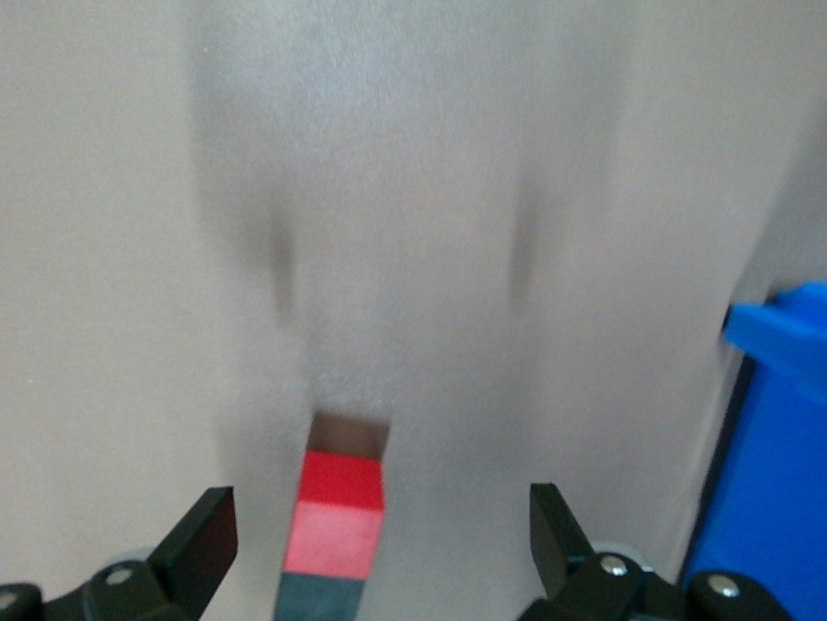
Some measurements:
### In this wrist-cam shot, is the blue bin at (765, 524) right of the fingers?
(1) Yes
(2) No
1

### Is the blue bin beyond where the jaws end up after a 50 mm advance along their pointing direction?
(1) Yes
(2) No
2

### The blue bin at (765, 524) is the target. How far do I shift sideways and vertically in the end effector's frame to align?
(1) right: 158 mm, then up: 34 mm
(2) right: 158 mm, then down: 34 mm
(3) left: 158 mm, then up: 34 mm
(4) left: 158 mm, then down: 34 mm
2

